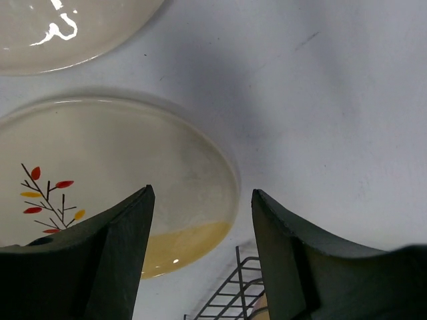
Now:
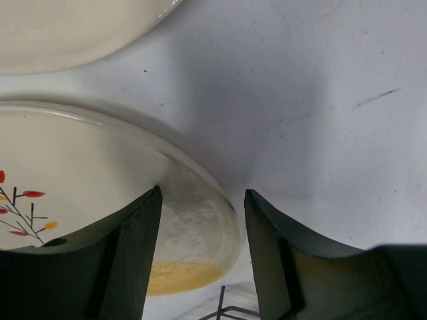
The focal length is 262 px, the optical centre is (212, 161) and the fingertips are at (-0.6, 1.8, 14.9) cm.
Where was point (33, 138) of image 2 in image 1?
[63, 129]
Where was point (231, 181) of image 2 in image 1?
[221, 134]
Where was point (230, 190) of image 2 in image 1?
[222, 143]
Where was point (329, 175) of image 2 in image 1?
[292, 110]
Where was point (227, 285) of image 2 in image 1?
[240, 244]
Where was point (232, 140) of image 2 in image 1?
[216, 97]
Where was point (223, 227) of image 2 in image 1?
[222, 181]
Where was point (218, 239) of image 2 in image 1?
[220, 194]
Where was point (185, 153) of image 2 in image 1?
[183, 117]
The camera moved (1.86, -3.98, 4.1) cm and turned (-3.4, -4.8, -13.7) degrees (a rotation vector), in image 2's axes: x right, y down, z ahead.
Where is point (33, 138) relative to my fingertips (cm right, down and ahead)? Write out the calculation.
In image 1: (63, 129)
Lens distortion: small
Corrected for the turn = (63, 129) rotated by (3.4, 4.8, 13.7) degrees = (102, 84)
Shift in x = 102 − 33 = 69 px
Pixels from centre = 102 − 212 = -110 px
Depth = (focal length × move right − pixels from centre × move ahead) / shift = (262 × 1.86 − (-110) × 4.1) / 69 = (487.32 − (-451)) / 69 = 938.32 / 69 = 13.6 cm
Right of the camera = (x − centre x) × depth / focal length = (33 − 212) × 13.6 / 262 = -9.3 cm
Down from the camera = (y − centre y) × depth / focal length = (138 − 161) × 13.6 / 262 = -1.2 cm
From the fingertips = (right, down, depth) − fingertips = (-9.3, -1.2, 13.6) − (-0.6, 1.8, 14.9) = (-8.7, -3.0, -1.3) cm
Between the fingers? no
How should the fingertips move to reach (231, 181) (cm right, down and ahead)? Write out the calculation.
In image 1: (221, 134)
Lens distortion: small
Corrected for the turn = (221, 134) rotated by (3.4, 4.8, 13.7) degrees = (251, 124)
Shift in y = 124 − 181 = -57 px
Pixels from centre = 124 − 161 = -37 px
Depth = (focal length × move down − pixels from centre × move ahead) / shift = (262 × (-3.98) − (-37) × 4.1) / (-57) = (-1042.76 − (-151.7)) / (-57) = -891.06 / (-57) = 15.6 cm
Right of the camera = (x − centre x) × depth / focal length = (231 − 212) × 15.6 / 262 = 1.1 cm
Down from the camera = (y − centre y) × depth / focal length = (181 − 161) × 15.6 / 262 = 1.2 cm
From the fingertips = (right, down, depth) − fingertips = (1.1, 1.2, 15.6) − (-0.6, 1.8, 14.9) = (1.7, -0.6, 0.7) cm
Between the fingers? maybe
